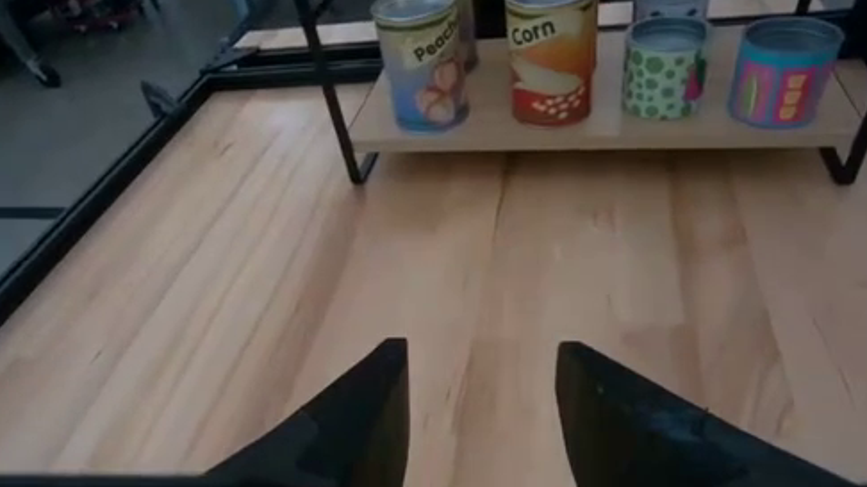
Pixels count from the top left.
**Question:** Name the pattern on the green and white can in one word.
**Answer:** Dots

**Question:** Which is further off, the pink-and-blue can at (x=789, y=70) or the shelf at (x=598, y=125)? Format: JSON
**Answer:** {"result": "shelf"}

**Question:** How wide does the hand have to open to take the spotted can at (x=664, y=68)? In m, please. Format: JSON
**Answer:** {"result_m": 0.060}

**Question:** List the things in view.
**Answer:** Several colorful cans sit on a small shelf with black legs on a wooden tabletop, with two dark gripper fingers in front.

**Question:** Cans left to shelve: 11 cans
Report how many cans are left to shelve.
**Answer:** There are 11 cans left to shelve.

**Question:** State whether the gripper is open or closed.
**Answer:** The gripper is open.

